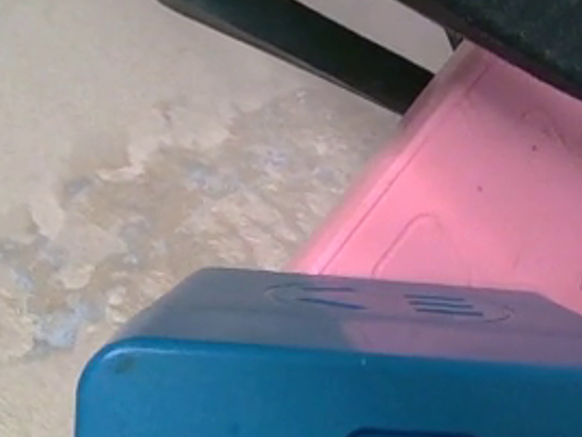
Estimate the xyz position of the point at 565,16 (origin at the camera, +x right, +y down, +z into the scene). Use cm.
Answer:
(2.9, -2.1, 8.7)

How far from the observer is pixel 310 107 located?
33.1cm

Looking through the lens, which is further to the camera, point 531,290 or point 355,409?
point 531,290

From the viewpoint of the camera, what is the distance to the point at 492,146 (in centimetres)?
12.4

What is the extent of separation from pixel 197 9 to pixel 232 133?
0.471ft

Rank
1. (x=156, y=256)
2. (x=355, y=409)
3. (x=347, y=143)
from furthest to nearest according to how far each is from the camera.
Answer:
(x=347, y=143) → (x=156, y=256) → (x=355, y=409)

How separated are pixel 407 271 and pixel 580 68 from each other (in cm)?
4.7

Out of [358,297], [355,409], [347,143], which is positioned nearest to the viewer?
[355,409]

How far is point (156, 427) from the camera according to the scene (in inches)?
2.78

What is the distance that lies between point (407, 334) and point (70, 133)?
0.244m

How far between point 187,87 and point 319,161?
5.7 centimetres

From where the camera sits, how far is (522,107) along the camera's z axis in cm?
12.4

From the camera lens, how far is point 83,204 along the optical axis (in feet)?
0.945

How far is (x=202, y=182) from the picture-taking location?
0.986 ft

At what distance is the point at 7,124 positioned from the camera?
0.302m

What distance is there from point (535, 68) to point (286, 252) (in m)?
0.202

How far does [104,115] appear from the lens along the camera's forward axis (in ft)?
1.021

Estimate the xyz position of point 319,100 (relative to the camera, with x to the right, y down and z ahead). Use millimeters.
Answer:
(12, -45, 333)

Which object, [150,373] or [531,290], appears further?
[531,290]

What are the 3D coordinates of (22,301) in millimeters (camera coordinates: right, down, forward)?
(-80, 26, 264)

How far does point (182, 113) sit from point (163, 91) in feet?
0.040

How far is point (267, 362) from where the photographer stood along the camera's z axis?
2.76 inches
